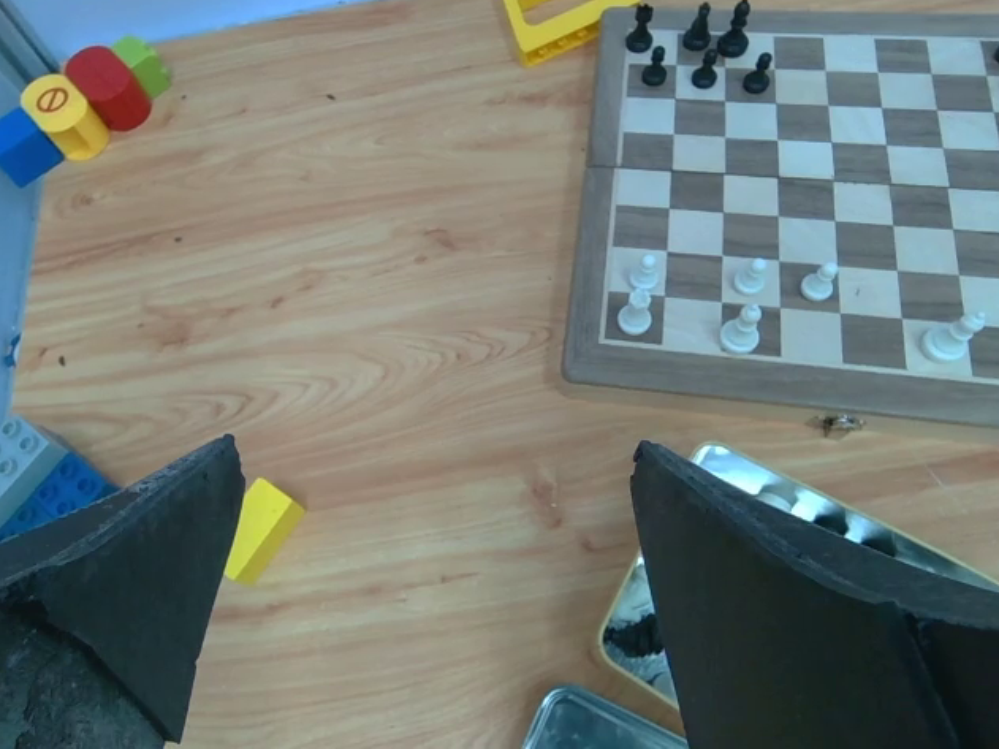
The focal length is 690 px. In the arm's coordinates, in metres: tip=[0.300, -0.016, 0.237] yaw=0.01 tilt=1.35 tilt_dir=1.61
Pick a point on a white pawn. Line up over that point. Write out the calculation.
White pawn: at (945, 338)
Spot straight below the gripper: (500, 604)
Error right in the image ≈ 0.235 m
Error up in the image ≈ 0.124 m
Image right, in the arm's axes = (cos(yaw), sin(yaw)) = (cos(0.01), sin(0.01)) = (1.000, 0.010)
Image up, in the arm's axes = (-sin(yaw), cos(yaw)) = (-0.010, 1.000)
Move = error right × image right + error up × image up = 0.235 × (1.000, 0.010) + 0.124 × (-0.010, 1.000) = (0.234, 0.126) m
New position = tip + move = (0.300, -0.016) + (0.234, 0.126) = (0.534, 0.110) m
Distance to move = √(0.234² + 0.126²) = 0.266 m
Already lined up (within 0.02 m)? 0.266 ≥ 0.02, so no
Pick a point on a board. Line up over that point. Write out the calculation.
Board: at (881, 170)
Spot straight below the gripper: (500, 604)
Error right in the image ≈ 0.231 m
Error up in the image ≈ 0.236 m
Image right, in the arm's axes = (cos(yaw), sin(yaw)) = (cos(0.01), sin(0.01)) = (1.000, 0.010)
Image up, in the arm's axes = (-sin(yaw), cos(yaw)) = (-0.010, 1.000)
Move = error right × image right + error up × image up = 0.231 × (1.000, 0.010) + 0.236 × (-0.010, 1.000) = (0.229, 0.238) m
New position = tip + move = (0.300, -0.016) + (0.229, 0.238) = (0.529, 0.222) m
Distance to move = √(0.229² + 0.238²) = 0.330 m
Already lined up (within 0.02 m)? 0.330 ≥ 0.02, so no
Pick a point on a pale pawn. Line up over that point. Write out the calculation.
Pale pawn: at (819, 282)
Spot straight below the gripper: (500, 604)
Error right in the image ≈ 0.179 m
Error up in the image ≈ 0.158 m
Image right, in the arm's axes = (cos(yaw), sin(yaw)) = (cos(0.01), sin(0.01)) = (1.000, 0.010)
Image up, in the arm's axes = (-sin(yaw), cos(yaw)) = (-0.010, 1.000)
Move = error right × image right + error up × image up = 0.179 × (1.000, 0.010) + 0.158 × (-0.010, 1.000) = (0.177, 0.160) m
New position = tip + move = (0.300, -0.016) + (0.177, 0.160) = (0.477, 0.144) m
Distance to move = √(0.177² + 0.160²) = 0.239 m
Already lined up (within 0.02 m)? 0.239 ≥ 0.02, so no
